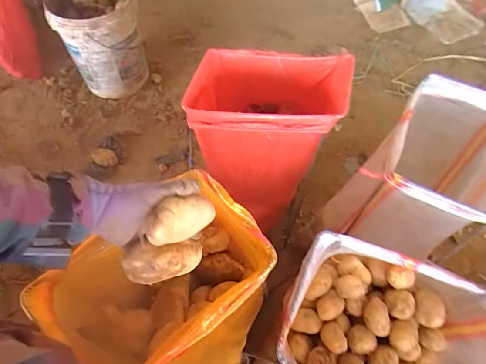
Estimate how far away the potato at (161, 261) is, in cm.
44.3
